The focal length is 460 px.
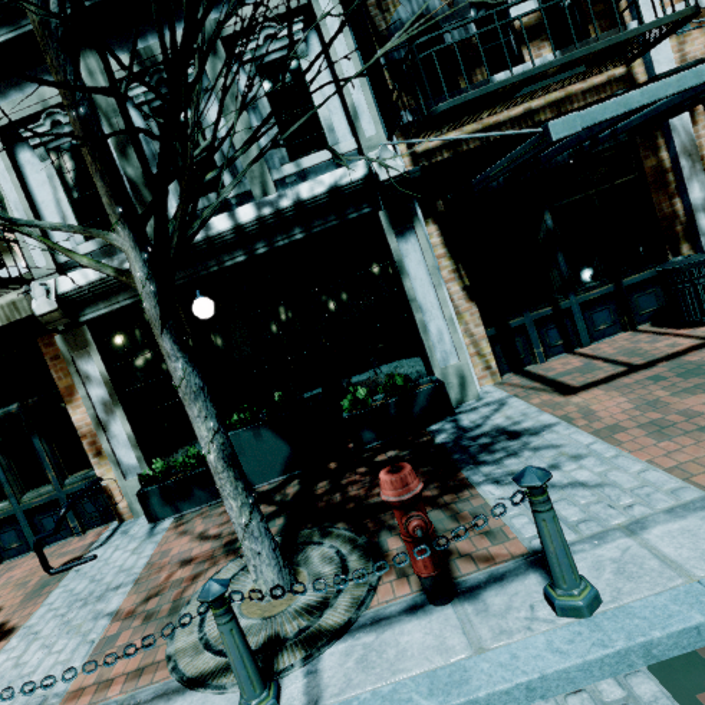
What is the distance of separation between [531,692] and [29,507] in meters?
7.41

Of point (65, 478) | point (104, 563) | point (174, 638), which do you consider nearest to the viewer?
point (174, 638)

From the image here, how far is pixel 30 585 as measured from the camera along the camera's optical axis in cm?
575

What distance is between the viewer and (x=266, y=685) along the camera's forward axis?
281cm

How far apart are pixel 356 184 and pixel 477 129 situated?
2.06m

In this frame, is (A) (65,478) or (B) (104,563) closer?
(B) (104,563)

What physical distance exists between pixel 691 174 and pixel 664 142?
0.60 meters

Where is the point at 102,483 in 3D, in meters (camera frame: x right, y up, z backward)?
(-3.85, -2.00, -6.73)

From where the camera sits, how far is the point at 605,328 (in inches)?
299

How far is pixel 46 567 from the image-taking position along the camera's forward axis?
5.74m

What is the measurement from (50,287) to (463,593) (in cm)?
625

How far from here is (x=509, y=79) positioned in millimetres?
5445

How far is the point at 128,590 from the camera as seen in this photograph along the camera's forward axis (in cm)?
471

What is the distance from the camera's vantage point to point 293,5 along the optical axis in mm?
6155

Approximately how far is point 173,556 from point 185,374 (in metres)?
2.93

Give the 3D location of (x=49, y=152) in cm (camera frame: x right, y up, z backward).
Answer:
(-439, 289, -622)

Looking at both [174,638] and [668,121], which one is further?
[668,121]

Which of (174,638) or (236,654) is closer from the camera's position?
(236,654)

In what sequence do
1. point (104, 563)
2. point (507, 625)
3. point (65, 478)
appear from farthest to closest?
point (65, 478) → point (104, 563) → point (507, 625)

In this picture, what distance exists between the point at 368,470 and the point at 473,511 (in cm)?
181

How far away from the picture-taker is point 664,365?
5.91 metres

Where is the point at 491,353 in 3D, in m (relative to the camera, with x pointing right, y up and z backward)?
(2.10, -0.01, -7.29)

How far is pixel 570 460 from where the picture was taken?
4439mm
